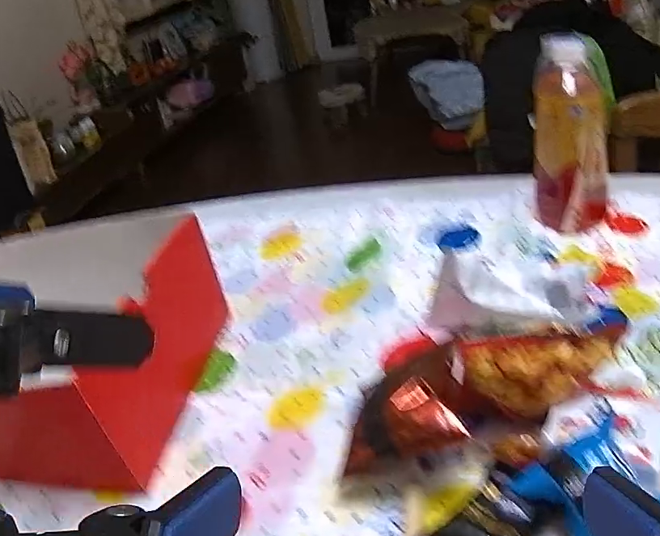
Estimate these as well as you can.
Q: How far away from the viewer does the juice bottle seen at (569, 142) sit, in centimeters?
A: It's roughly 49.4 centimeters from the lens.
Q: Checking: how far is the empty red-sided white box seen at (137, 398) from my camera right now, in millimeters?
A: Somewhere near 384 millimeters.
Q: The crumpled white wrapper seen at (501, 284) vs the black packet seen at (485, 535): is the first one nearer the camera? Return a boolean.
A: false
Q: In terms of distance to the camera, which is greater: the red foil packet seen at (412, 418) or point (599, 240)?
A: That's point (599, 240).
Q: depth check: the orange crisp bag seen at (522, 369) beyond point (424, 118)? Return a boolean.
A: false
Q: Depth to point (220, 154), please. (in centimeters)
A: Its depth is about 333.0 centimeters.
